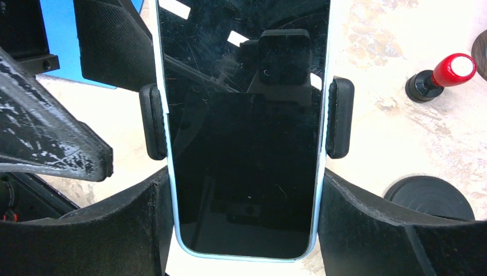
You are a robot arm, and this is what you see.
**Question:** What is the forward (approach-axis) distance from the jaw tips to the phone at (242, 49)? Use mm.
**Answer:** 14 millimetres

